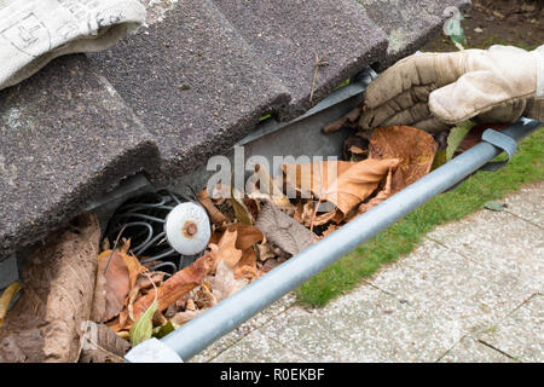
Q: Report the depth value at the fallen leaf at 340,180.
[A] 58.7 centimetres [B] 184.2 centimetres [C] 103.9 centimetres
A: C
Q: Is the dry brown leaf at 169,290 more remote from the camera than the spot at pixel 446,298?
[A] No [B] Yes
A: A
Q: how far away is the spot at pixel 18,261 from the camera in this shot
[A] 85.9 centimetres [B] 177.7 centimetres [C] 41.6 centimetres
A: A
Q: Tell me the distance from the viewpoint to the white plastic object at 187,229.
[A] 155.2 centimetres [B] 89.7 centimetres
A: B
